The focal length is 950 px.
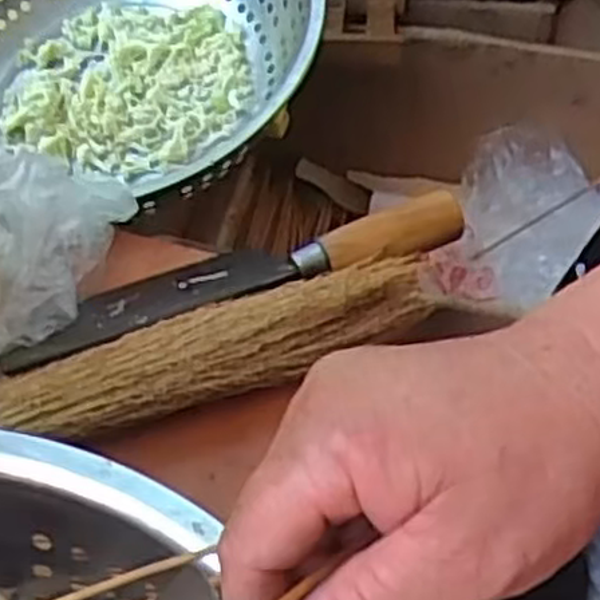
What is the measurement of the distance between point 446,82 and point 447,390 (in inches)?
26.16

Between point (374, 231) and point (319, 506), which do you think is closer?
point (319, 506)

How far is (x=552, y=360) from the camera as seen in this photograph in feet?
0.836

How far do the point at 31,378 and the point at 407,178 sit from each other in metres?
0.569

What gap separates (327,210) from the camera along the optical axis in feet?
3.227

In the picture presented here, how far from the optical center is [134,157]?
721 millimetres

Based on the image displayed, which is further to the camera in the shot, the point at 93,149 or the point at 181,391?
the point at 93,149

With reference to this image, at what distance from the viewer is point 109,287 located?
57.7cm

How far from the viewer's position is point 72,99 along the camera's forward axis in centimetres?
74.4

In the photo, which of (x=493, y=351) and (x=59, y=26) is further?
(x=59, y=26)

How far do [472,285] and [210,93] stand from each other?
299mm

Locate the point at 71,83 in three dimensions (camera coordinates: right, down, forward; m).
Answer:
(-0.183, -0.173, 0.755)

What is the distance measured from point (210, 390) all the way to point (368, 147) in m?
0.495

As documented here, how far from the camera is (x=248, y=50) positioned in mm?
758

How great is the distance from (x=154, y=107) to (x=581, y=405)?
553 millimetres

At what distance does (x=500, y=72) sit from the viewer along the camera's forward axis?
85.9 centimetres

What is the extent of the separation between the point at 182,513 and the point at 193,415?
0.165m

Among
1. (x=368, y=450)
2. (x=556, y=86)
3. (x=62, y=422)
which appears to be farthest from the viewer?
(x=556, y=86)

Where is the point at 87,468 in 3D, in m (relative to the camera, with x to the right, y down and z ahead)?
(-0.082, 0.065, 0.361)

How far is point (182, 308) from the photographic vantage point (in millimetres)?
504

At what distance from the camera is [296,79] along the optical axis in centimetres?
62.2

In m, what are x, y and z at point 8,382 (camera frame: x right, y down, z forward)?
(-0.146, 0.041, 0.466)

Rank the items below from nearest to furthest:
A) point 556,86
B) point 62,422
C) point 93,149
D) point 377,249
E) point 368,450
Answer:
point 368,450 < point 62,422 < point 377,249 < point 93,149 < point 556,86
